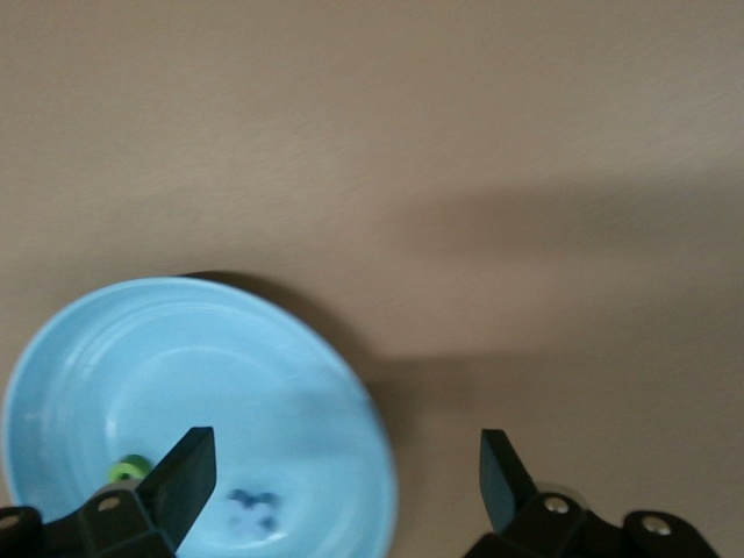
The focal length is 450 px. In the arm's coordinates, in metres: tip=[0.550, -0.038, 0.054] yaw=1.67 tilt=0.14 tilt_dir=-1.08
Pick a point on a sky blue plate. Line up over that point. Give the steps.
Sky blue plate: pixel (148, 359)
Spot straight below the gripper: (363, 410)
Gap right in the picture ≈ -0.114 m
Gap up in the picture ≈ 0.015 m
Picture right, in the arm's axes = (cos(yaw), sin(yaw)) = (cos(1.67), sin(1.67)) = (-0.099, 0.995)
Picture up, in the arm's axes = (-sin(yaw), cos(yaw)) = (-0.995, -0.099)
Move = gap right × picture right + gap up × picture up = -0.114 × (-0.099, 0.995) + 0.015 × (-0.995, -0.099) = (-0.004, -0.115) m
New position = tip + move = (0.550, -0.038) + (-0.004, -0.115) = (0.546, -0.153) m
Distance to move = √((-0.004)² + (-0.115)²) = 0.115 m
Lined up before the move (within 0.02 m)? 0.115 ≥ 0.02, so no
